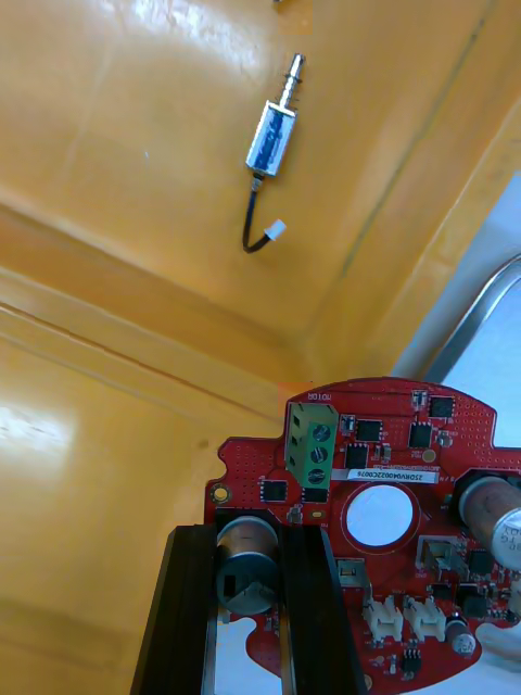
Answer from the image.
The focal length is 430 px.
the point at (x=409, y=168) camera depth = 8.4 inches
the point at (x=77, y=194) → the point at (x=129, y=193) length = 1.1 inches
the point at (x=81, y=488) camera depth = 10.9 inches
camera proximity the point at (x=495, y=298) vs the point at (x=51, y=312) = the point at (x=51, y=312)
